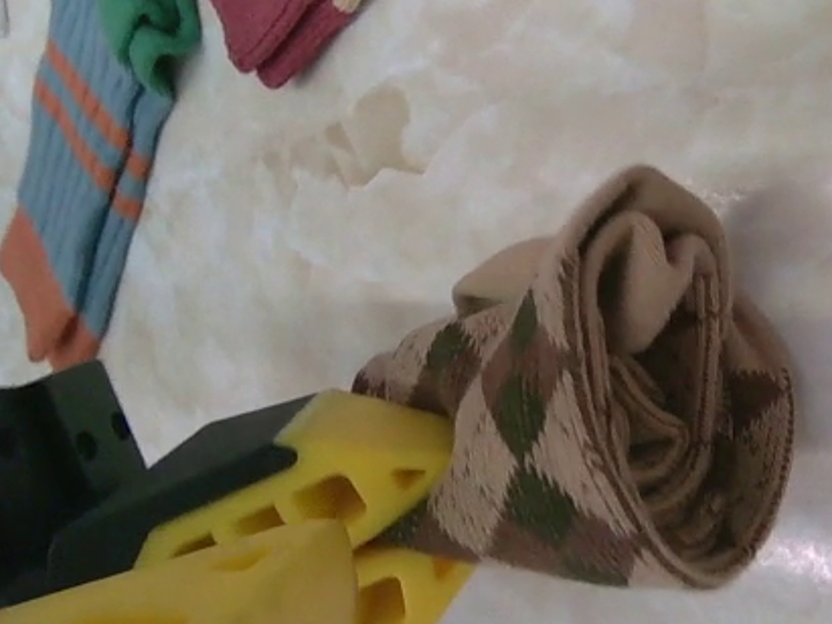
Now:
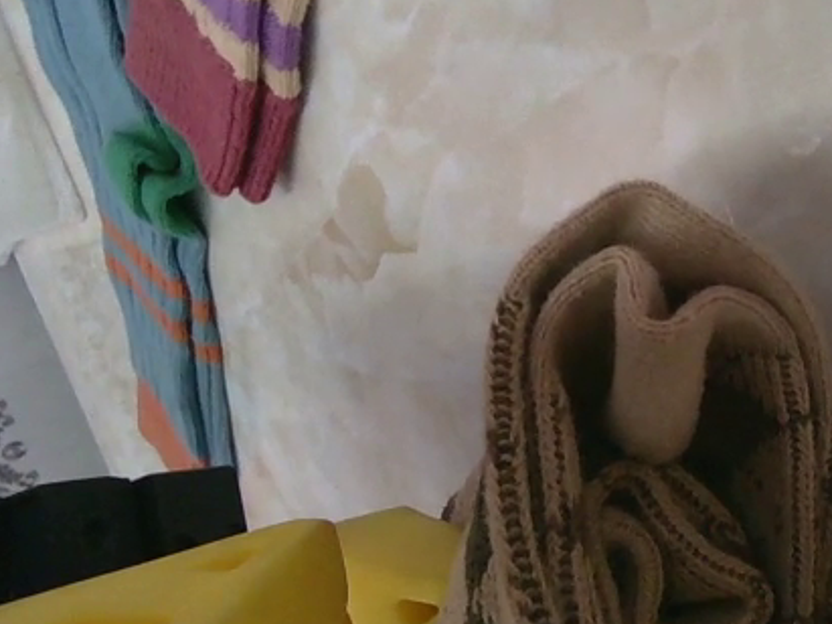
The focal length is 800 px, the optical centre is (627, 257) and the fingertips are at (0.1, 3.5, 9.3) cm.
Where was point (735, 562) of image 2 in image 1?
[669, 416]
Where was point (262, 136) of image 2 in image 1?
[302, 34]
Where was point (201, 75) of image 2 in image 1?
out of view
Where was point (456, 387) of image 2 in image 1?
[416, 293]
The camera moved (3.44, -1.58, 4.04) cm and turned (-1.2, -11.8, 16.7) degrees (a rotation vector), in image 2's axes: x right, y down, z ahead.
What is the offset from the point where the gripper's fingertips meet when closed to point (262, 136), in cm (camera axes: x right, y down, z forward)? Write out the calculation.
In image 1: (302, 34)
Lens distortion: small
Corrected for the turn = (302, 34) rotated by (1.2, 11.8, -16.7) degrees = (430, 105)
Disparity in x = 430 - 262 = 168 px
Pixels from centre = 430 - 627 = -197 px
Depth = (focal length × move right - pixels from centre × move ahead) / disparity = (800 × 3.44 - (-197) × 4.04) / 168 = (2752 - (-795.88)) / 168 = 3547.88 / 168 = 21.1 cm
Right of the camera = (x - centre x) × depth / focal length = (262 - 627) × 21.1 / 800 = -9.6 cm
Down from the camera = (y - centre y) × depth / focal length = (136 - 257) × 21.1 / 800 = -3.2 cm
Offset = (right, down, depth) - fingertips = (-9.6, -3.2, 21.1) - (0.1, 3.5, 9.3) = (-9.7, -6.7, 11.8) cm
Between the fingers? no
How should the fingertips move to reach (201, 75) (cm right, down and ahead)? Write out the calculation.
In image 1: out of view, so can't triangulate
Estimated depth ≈ 21.3 cm
Right of the camera ≈ -11.5 cm
Down from the camera ≈ -4.9 cm
Offset = (right, down, depth) - fingertips = (-11.5, -4.9, 21.3) - (0.1, 3.5, 9.3) = (-11.6, -8.4, 12.0) cm
Between the fingers? no
